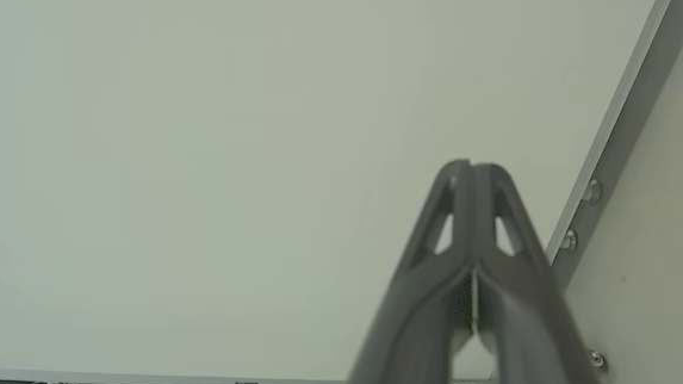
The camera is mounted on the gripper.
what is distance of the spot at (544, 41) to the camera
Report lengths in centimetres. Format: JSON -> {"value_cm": 67.0}
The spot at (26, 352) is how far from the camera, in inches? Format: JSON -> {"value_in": 37.3}
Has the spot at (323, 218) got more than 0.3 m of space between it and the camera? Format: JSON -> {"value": true}
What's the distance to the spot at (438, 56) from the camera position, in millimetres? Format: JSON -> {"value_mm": 685}
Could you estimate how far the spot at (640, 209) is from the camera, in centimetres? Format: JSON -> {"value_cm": 75.5}
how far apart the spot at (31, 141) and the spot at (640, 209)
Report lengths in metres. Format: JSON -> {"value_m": 0.767}
